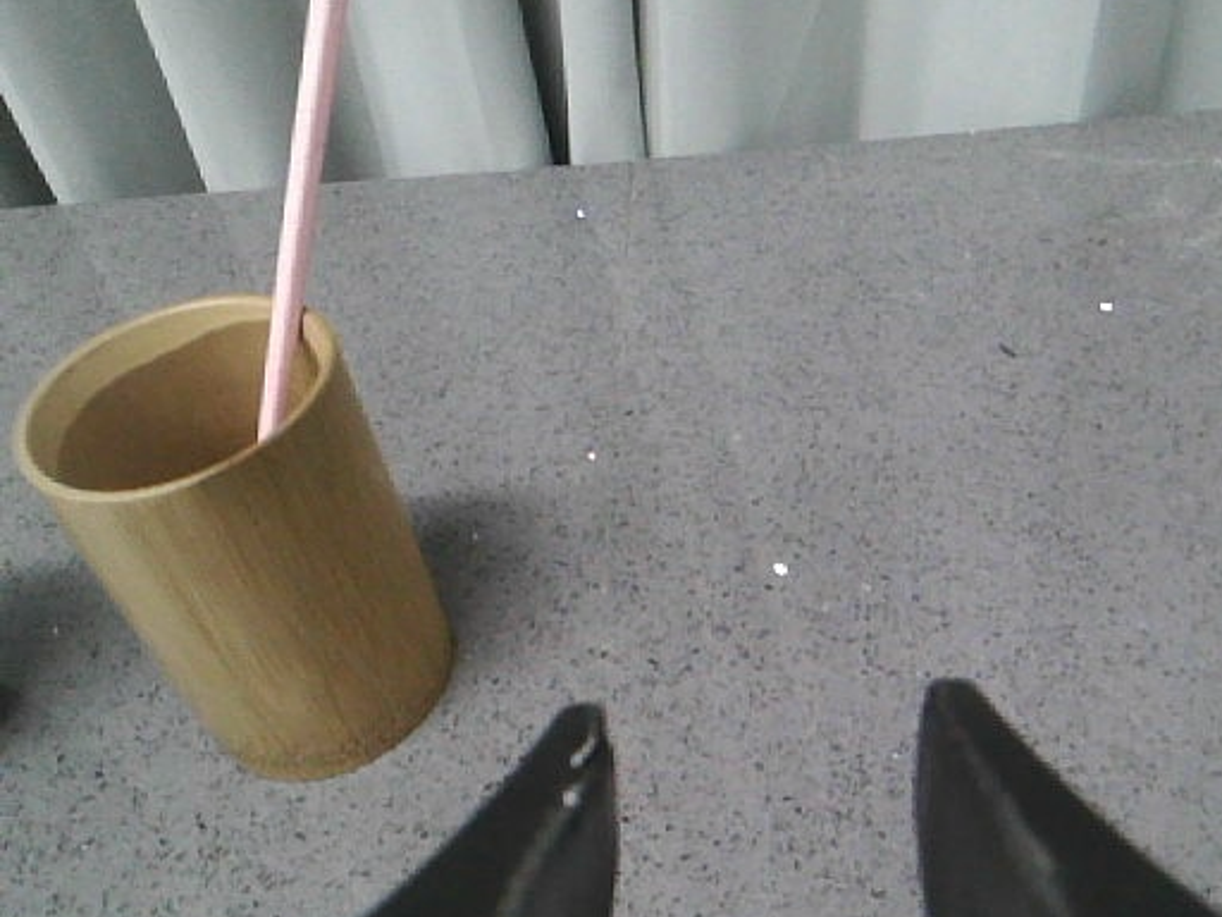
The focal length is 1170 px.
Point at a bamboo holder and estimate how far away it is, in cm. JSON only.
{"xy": [263, 564], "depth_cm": 30.0}
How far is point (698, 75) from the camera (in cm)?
61.1
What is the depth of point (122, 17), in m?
0.615
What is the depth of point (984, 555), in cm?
41.7
